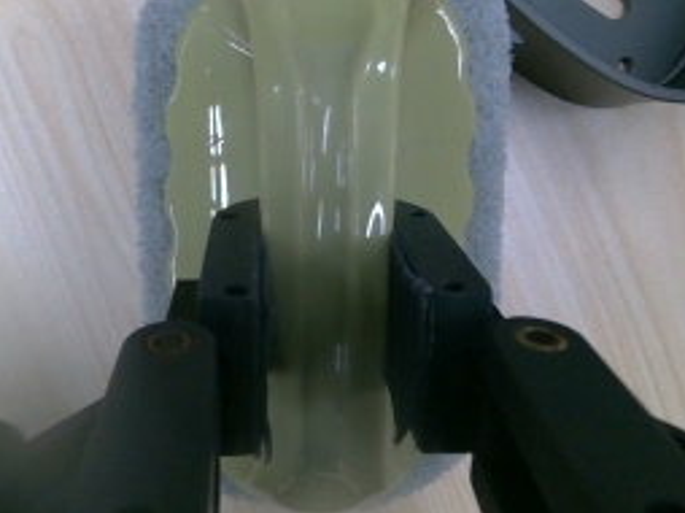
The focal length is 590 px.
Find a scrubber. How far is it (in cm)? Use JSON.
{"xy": [324, 31], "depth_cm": 8.9}
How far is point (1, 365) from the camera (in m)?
0.204
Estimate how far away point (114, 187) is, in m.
0.191
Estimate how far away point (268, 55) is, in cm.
9.0
